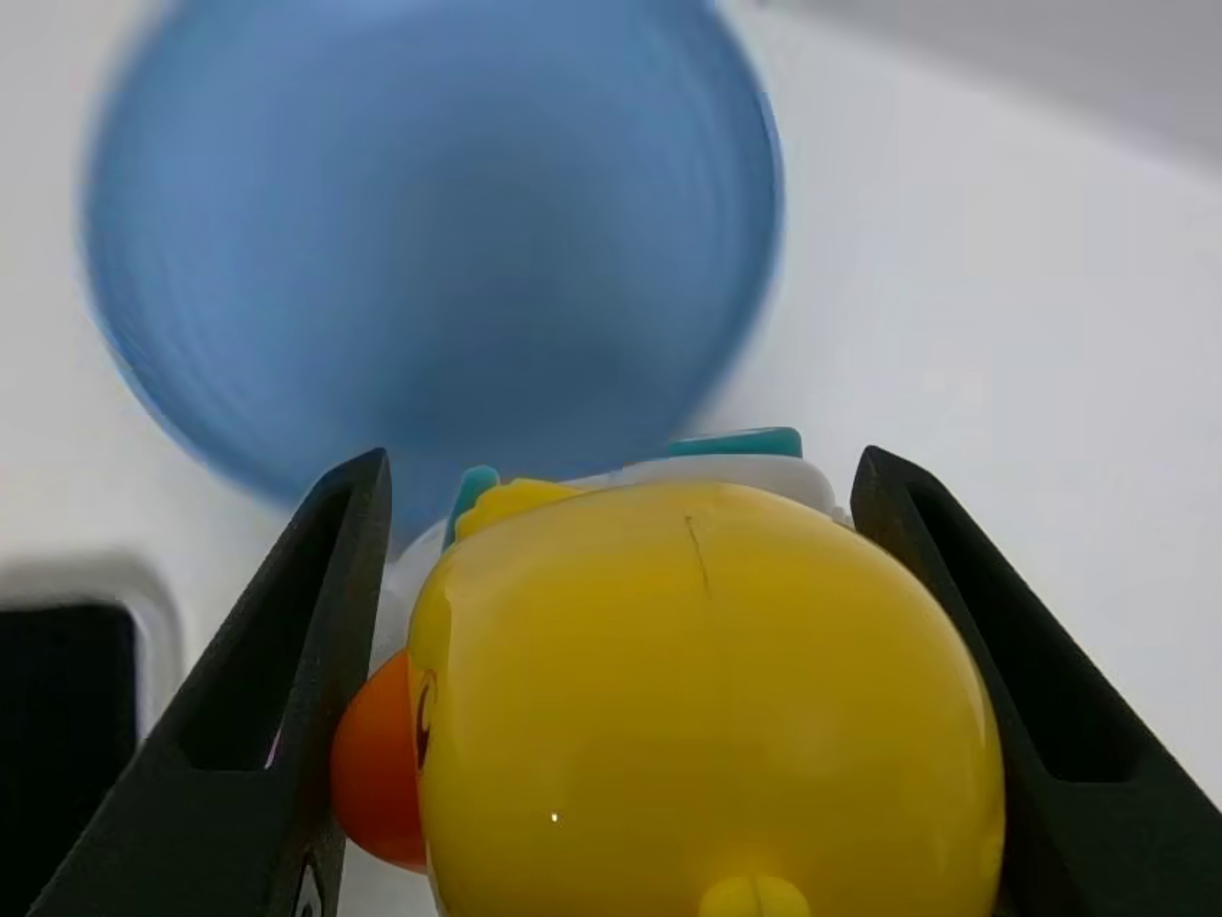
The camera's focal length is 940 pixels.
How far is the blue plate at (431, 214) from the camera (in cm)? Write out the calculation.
Real span ≈ 19.7 cm
Edge pixels: (88, 267), (771, 267)
Span in the image = 771 - 88 = 683 px
Distance = focal length * real span / span in the image = 940 * 19.7 / 683 = 27.1 cm
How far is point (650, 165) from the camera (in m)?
0.291
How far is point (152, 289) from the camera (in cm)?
27.6
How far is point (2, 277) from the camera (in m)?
0.297
